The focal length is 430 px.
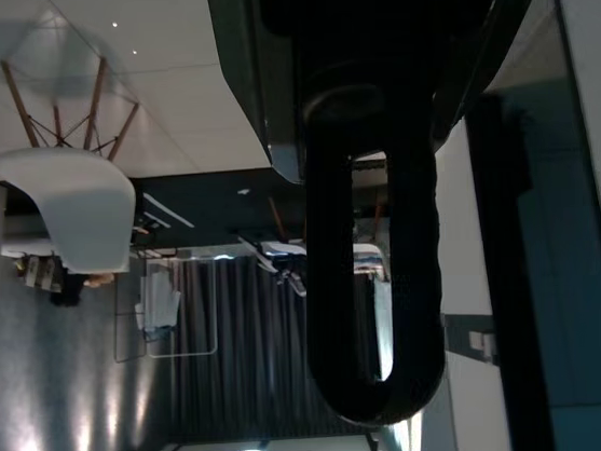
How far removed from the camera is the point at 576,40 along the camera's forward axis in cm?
102.9

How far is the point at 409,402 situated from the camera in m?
0.06

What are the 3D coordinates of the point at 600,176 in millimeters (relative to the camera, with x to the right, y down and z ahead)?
(711, -117, 986)

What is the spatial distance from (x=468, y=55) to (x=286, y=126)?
3.2 centimetres

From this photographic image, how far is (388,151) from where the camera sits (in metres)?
0.06

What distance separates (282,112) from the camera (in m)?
0.07

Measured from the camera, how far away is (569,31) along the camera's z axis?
105.2cm

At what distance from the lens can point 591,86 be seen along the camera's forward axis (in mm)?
990

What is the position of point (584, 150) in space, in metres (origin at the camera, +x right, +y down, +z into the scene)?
(0.713, -0.188, 1.046)

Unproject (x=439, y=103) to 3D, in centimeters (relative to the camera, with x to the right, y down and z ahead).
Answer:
(2.4, -2.1, 7.2)

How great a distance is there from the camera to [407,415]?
6.4 centimetres

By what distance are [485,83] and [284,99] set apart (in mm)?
37

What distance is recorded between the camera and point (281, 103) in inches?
2.90

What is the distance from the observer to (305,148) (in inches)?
2.82
